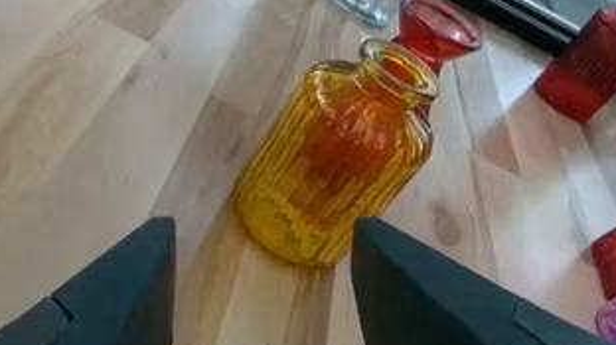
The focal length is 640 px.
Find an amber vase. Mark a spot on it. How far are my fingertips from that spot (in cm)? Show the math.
Where the fingertips would meet: at (275, 246), depth ≈ 11.0 cm
Amber vase: at (344, 150), depth ≈ 24.9 cm
Forward = object depth − fingertip depth = 24.9 − 11.0 = 13.9 cm
Right of the fingertips ≈ 4.0 cm
Down from the fingertips ≈ -1.3 cm
Distance = √(forward² + right² + down²) = √(13.9² + 4.0² + (-1.3)²) = 14.5 cm
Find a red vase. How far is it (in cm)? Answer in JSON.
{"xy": [613, 48], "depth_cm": 53.8}
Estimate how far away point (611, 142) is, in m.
0.572
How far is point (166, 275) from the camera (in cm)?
8.9
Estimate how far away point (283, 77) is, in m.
0.408
